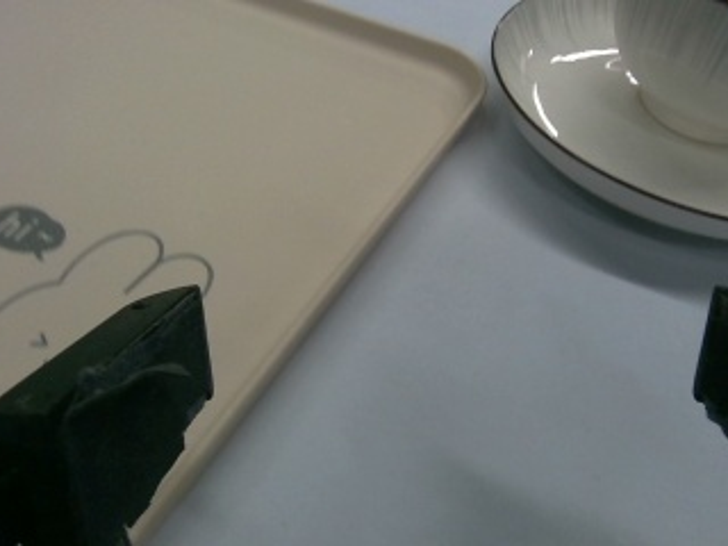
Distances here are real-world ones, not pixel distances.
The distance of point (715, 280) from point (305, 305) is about 15.2 centimeters.
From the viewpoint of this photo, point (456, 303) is 17.1 centimeters away.
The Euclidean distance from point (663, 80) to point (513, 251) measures 9.1 centimeters.
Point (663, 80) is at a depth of 18.4 centimeters.
